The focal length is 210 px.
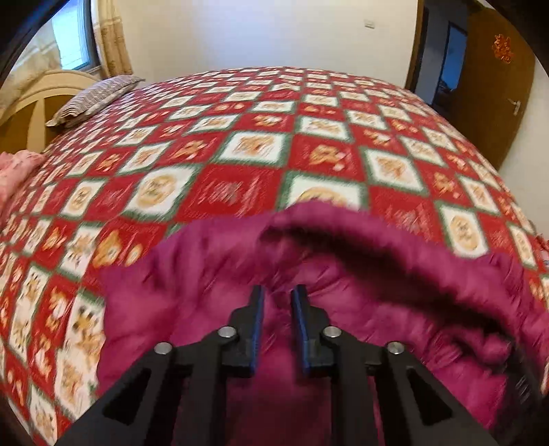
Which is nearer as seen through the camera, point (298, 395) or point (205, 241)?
point (298, 395)

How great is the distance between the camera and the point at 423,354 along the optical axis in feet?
0.33

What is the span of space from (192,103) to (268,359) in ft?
1.72

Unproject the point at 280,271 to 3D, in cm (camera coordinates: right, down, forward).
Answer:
(0.2, 2.1, 12.6)

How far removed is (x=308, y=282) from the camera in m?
0.12

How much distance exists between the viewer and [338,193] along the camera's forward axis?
0.20 metres

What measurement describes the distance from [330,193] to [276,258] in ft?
0.35

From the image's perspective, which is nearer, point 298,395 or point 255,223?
point 298,395

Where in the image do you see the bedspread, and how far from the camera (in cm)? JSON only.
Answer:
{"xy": [240, 154], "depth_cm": 23.7}

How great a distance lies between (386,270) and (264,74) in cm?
78.2

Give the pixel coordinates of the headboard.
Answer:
(31, 113)

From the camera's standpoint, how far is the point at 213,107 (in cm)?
37.0

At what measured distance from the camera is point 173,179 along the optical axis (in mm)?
216

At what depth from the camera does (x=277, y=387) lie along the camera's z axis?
8.7 centimetres

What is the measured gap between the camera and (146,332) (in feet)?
0.32

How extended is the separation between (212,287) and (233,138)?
219 millimetres

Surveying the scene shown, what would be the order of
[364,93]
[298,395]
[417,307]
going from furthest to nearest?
[364,93], [417,307], [298,395]

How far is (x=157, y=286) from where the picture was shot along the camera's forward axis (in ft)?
0.38

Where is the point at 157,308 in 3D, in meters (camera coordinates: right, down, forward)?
(-0.070, 0.043, 0.105)

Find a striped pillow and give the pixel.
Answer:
[92,97]
